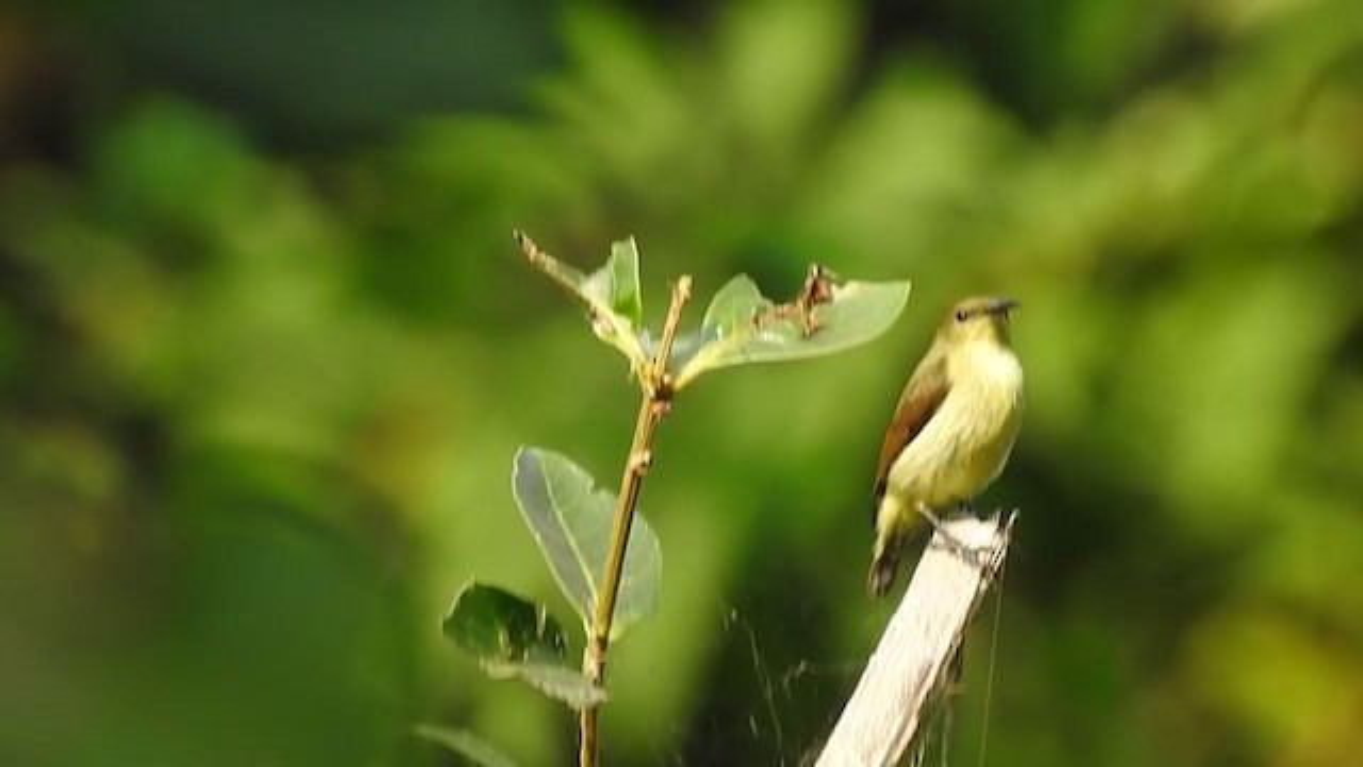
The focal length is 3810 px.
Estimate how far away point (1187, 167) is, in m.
1.321
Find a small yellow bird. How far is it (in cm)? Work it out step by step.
Location: (946, 429)
Opposite edges: (872, 595), (1006, 299)
Apparent span = √((1006 − 872)² + (595 − 299)²) = 325 px
True span ≈ 9.0 cm
Depth = focal length × true span ÷ apparent span = 3810 × 9.0 ÷ 325 = 105.5 cm
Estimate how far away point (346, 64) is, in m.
1.375
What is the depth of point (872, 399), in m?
1.259
